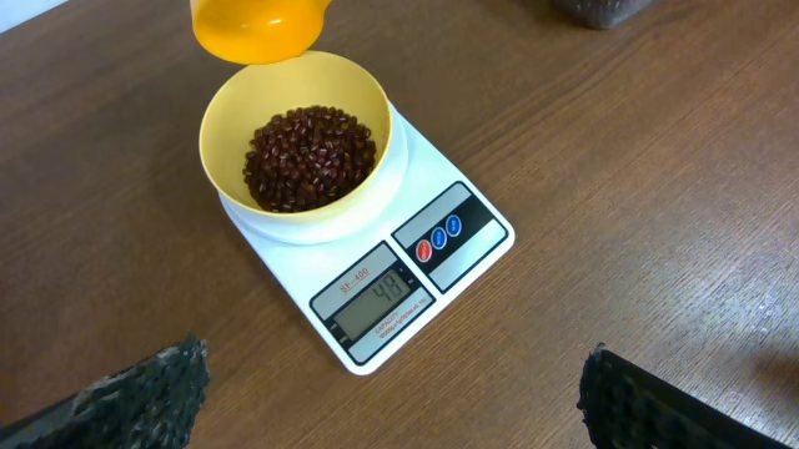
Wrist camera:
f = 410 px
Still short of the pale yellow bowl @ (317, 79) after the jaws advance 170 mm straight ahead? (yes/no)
Yes.

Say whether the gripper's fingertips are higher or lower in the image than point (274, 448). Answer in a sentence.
The gripper's fingertips are higher in the image.

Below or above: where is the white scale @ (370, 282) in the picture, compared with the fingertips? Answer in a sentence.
In the picture, the white scale @ (370, 282) is above the fingertips.

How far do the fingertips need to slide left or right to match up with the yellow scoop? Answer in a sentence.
Seen from the wrist camera, the yellow scoop is offset from the fingertips by 75 mm to the left.

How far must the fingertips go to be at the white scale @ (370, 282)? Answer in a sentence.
The distance from the fingertips to the white scale is 185 mm.

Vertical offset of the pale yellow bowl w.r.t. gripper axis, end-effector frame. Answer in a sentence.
The vertical component of the pale yellow bowl's offset from the gripper axis, in the wrist image, is 39 mm up.

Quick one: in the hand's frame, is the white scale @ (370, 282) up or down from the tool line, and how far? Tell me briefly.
You'd move 86 mm down.

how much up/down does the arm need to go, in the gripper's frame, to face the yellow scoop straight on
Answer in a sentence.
The TCP, moving up or down in the tool frame to center on the yellow scoop, needs to go 70 mm up.

